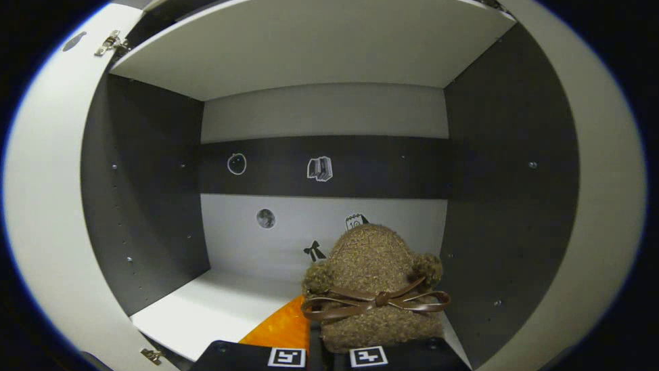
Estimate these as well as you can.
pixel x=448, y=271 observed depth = 11.7 inches.
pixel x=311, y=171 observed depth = 14.8 inches.
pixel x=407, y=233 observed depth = 14.2 inches.
